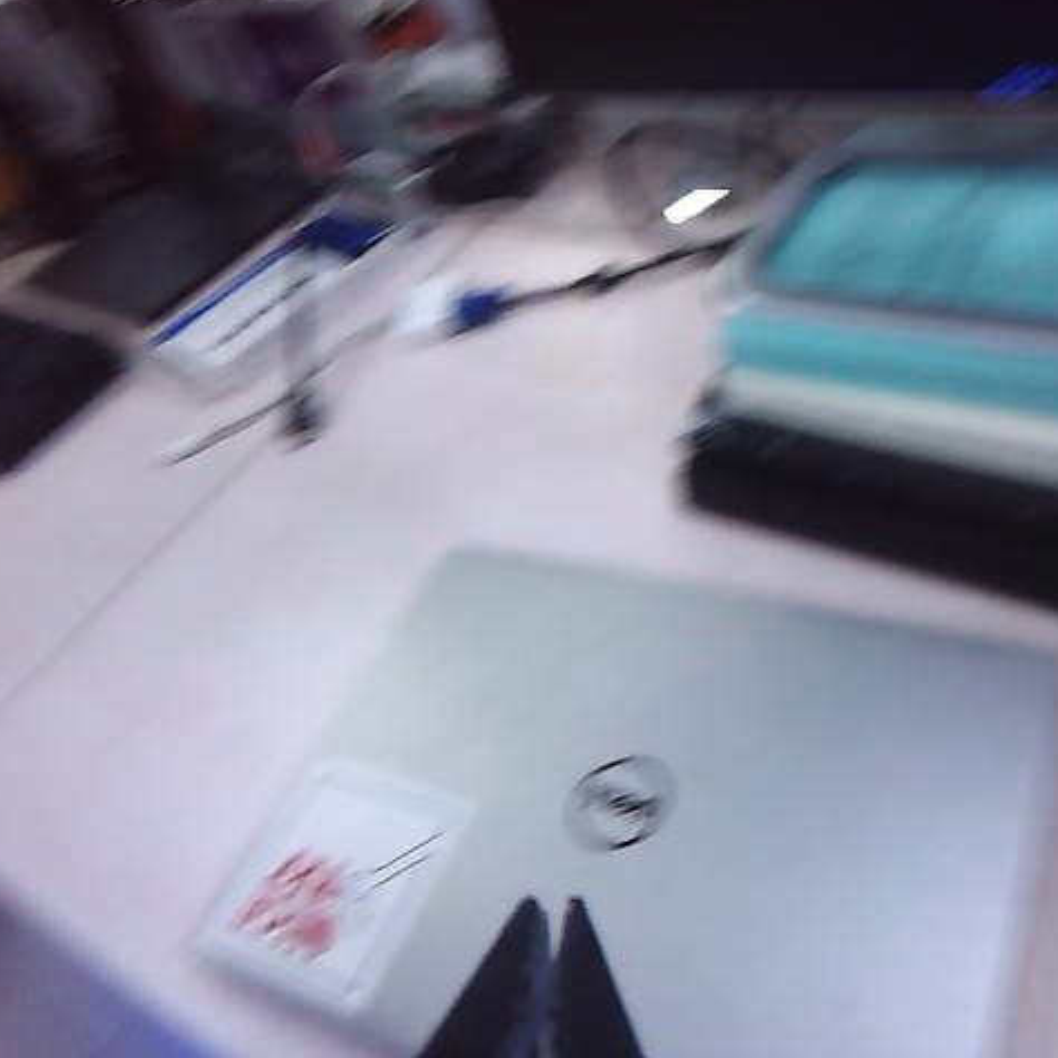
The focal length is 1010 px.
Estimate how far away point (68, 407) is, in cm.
78.6
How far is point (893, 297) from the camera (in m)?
0.473
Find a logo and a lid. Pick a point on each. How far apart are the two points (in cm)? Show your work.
Logo: pixel (617, 802), depth ≈ 43.1 cm
Lid: pixel (777, 768), depth ≈ 42.4 cm
Offset across the image ≈ 6.9 cm
Depth offset = 43.1 − 42.4 = 0.7 cm
Distance = √(offset across the image² + depth offset²) = √(6.9² + 0.7²) = 6.9 cm
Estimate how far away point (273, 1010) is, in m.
0.428
